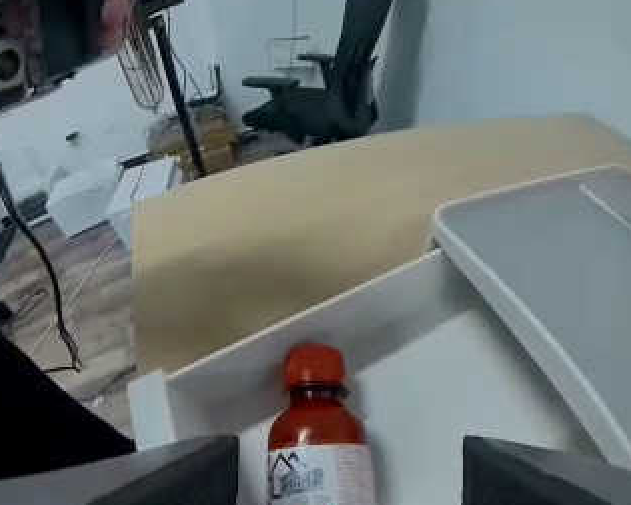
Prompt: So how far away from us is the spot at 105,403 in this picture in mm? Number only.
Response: 992

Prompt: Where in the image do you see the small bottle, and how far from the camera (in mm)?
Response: 319,487, 93 millimeters

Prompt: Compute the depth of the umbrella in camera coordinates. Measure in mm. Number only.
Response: No umbrella in this image.

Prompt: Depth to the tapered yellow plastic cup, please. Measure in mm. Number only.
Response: Not in view.

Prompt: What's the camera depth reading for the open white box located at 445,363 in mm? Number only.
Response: 163

